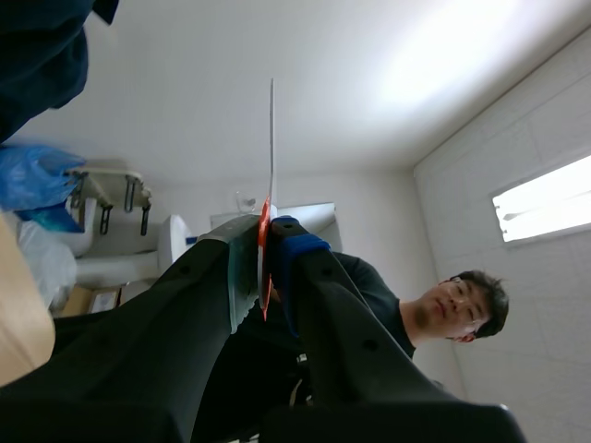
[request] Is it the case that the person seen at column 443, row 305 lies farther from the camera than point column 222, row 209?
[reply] No.
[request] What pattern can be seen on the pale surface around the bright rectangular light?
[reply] A grid of thin lines
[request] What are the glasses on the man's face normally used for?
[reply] Glasses are normally used to help someone see more clearly.
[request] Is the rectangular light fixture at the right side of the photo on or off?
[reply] The light fixture is on.
